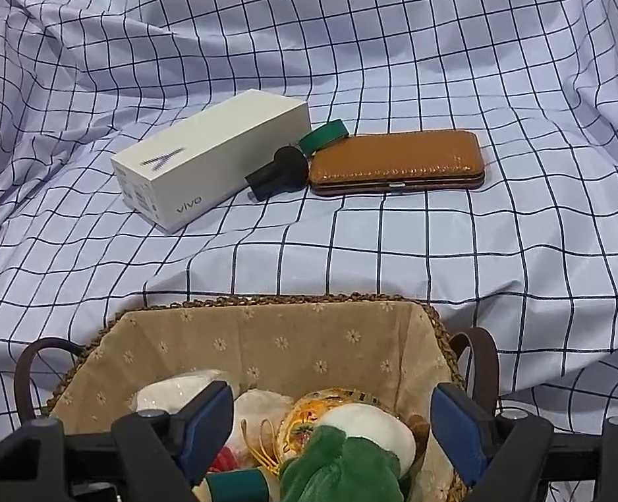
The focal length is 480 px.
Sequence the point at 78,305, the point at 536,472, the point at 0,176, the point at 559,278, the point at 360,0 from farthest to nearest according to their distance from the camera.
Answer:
the point at 360,0 > the point at 0,176 > the point at 78,305 > the point at 559,278 > the point at 536,472

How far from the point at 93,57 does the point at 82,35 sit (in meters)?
0.037

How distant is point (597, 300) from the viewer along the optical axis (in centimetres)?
29.1

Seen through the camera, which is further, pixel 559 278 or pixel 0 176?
pixel 0 176

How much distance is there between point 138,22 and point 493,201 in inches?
19.65

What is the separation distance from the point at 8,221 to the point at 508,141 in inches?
21.11

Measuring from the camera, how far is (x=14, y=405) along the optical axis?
0.381 meters

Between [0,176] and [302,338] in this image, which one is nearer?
[302,338]

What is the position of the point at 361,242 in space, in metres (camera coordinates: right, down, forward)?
(0.038, -0.007, 0.355)

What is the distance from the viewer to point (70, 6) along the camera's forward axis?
57.7 centimetres

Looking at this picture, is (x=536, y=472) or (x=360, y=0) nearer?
(x=536, y=472)

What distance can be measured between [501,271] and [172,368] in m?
0.248

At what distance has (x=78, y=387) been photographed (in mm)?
284

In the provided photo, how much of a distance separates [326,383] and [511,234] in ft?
0.564

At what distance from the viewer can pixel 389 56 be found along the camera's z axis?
59.5 centimetres

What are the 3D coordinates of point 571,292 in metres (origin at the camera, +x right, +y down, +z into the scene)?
(0.177, 0.027, 0.299)

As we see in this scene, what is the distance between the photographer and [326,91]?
608mm

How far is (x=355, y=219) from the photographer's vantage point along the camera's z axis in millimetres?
369

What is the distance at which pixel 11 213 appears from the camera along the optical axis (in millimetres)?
498

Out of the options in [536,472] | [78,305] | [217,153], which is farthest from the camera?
[217,153]

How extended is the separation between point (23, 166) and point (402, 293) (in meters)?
0.471

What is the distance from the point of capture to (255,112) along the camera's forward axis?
0.464 meters

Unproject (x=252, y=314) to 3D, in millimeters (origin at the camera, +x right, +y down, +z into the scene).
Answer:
(-39, 43, 336)
